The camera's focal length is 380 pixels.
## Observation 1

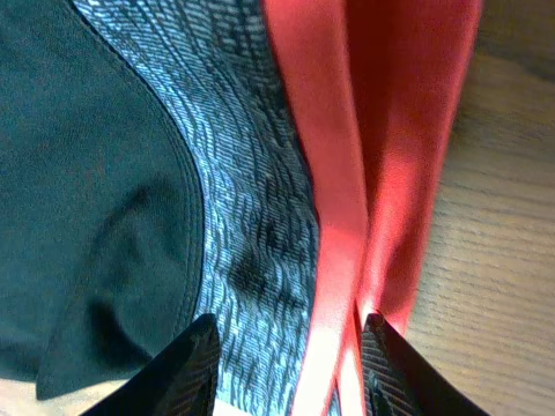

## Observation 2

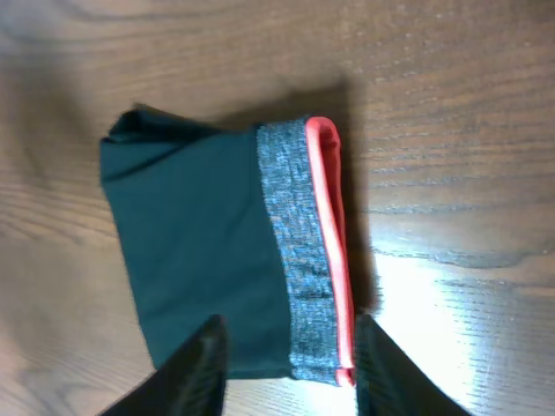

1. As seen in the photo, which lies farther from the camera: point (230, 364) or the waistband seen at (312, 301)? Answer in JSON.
{"answer": "point (230, 364)"}
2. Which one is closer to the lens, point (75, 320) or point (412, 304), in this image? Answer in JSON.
{"answer": "point (412, 304)"}
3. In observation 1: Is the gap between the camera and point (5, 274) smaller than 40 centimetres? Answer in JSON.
{"answer": true}
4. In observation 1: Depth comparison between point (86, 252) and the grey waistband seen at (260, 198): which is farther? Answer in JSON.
{"answer": "point (86, 252)"}
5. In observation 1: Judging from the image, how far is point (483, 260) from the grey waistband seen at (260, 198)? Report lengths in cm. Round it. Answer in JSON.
{"answer_cm": 8}
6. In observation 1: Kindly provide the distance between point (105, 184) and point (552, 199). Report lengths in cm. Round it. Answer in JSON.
{"answer_cm": 15}
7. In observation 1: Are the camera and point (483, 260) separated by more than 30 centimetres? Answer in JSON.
{"answer": false}
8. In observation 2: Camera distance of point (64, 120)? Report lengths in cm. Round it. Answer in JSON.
{"answer_cm": 40}
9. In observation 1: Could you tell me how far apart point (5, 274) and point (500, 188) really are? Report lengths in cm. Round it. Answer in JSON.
{"answer_cm": 22}
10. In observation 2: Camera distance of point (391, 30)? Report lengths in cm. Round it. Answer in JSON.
{"answer_cm": 23}
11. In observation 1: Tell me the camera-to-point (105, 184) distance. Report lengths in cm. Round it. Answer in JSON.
{"answer_cm": 15}
